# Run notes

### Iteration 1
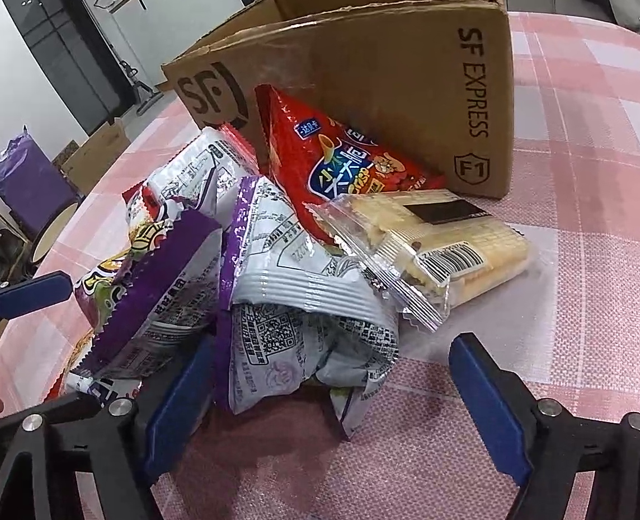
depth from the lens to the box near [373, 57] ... 13 centimetres
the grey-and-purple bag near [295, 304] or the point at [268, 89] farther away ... the point at [268, 89]
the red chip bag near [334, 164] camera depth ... 14 centimetres

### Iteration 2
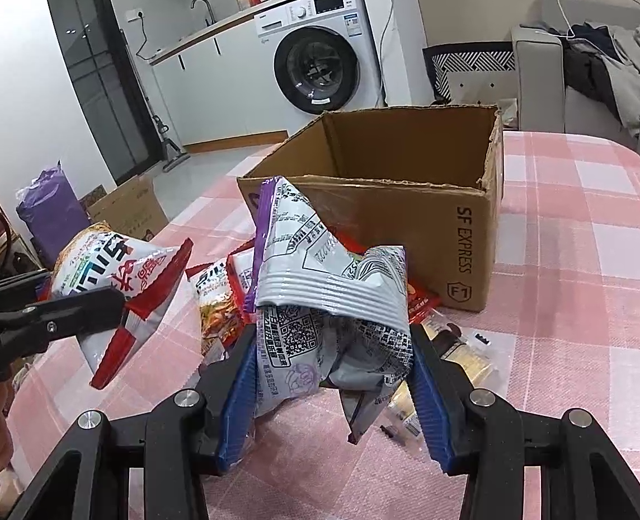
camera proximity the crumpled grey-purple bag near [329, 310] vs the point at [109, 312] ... the crumpled grey-purple bag near [329, 310]

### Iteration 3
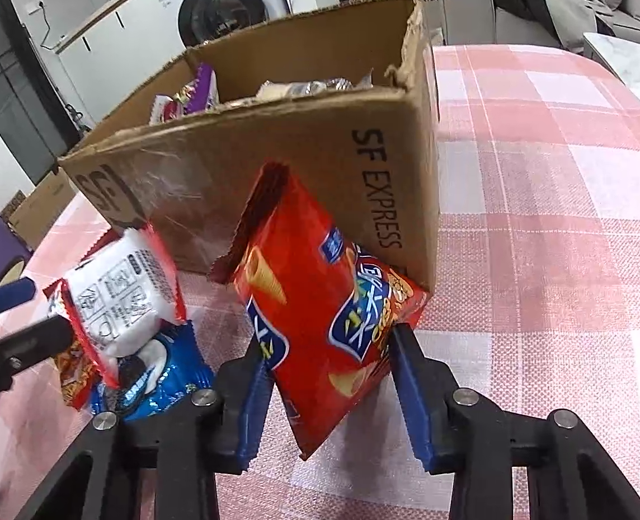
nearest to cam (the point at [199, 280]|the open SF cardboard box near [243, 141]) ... the open SF cardboard box near [243, 141]
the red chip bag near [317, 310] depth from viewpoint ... 10 centimetres
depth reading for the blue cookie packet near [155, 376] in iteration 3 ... 14 centimetres
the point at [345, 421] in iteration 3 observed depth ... 13 centimetres

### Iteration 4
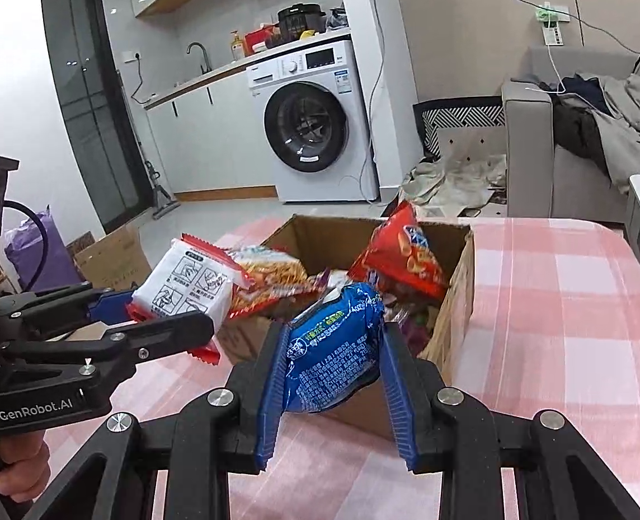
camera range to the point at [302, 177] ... 197 centimetres
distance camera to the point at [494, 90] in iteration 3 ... 26 centimetres
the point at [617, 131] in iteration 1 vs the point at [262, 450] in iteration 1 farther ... the point at [617, 131] in iteration 1
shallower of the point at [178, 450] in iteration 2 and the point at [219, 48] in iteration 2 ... the point at [178, 450] in iteration 2
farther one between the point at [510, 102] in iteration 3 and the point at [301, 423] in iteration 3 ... the point at [510, 102] in iteration 3
